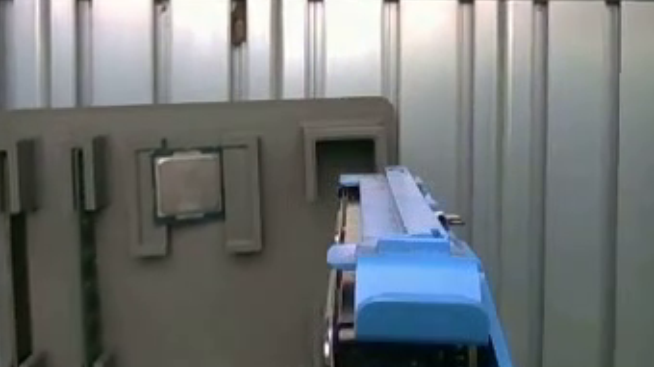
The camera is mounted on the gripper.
Estimate the width of the processor chip: is it below 2cm?
No
In this wrist photo, which way must the processor chip be shifted sideways to sit at the horizontal centre?
Right
